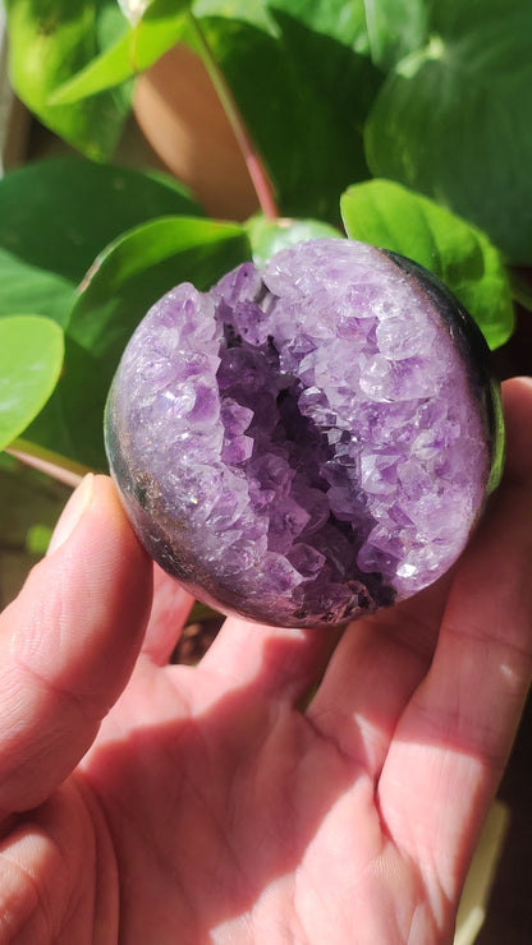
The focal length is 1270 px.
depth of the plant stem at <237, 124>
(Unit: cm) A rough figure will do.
29
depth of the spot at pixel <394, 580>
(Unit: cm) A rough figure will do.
24
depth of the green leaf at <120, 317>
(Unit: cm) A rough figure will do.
29
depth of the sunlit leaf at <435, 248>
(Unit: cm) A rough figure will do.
27
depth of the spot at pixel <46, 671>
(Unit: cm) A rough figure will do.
23
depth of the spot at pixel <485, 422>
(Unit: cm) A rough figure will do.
23
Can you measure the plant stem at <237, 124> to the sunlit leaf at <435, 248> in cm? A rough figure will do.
6
